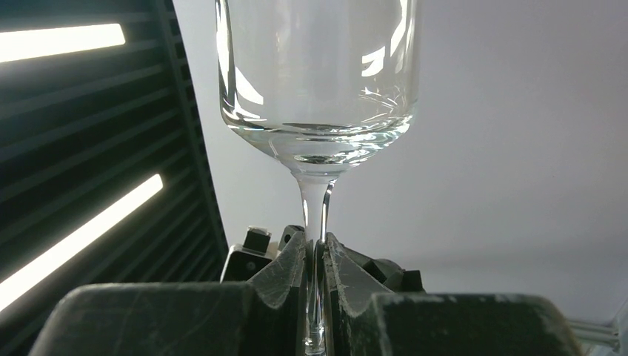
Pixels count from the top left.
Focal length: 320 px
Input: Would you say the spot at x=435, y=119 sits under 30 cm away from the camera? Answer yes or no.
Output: No
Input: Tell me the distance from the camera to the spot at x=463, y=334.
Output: Approx. 3 cm
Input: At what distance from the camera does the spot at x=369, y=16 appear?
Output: Approx. 10 cm
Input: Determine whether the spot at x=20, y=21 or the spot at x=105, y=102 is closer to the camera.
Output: The spot at x=20, y=21
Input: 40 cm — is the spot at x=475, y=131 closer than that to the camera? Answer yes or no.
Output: No
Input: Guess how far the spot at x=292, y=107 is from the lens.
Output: Approx. 10 cm
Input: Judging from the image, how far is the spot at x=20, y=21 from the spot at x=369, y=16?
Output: Approx. 193 cm
